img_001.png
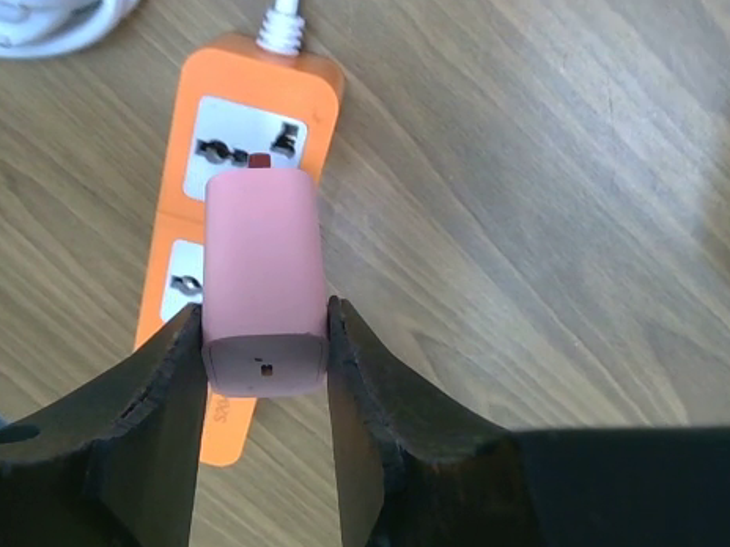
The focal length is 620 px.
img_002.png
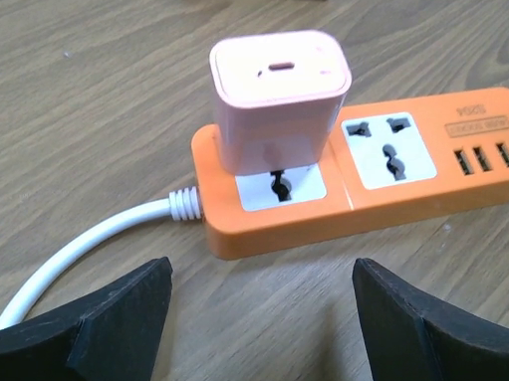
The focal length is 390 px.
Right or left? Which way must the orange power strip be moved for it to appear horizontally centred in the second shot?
Left
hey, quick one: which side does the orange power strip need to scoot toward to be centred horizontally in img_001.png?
Right
